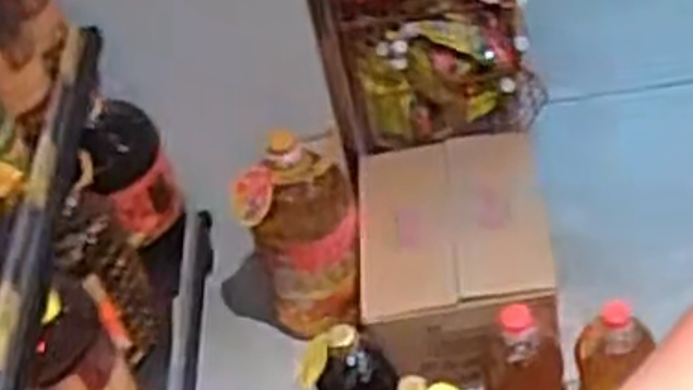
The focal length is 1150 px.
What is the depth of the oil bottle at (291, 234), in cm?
168.1
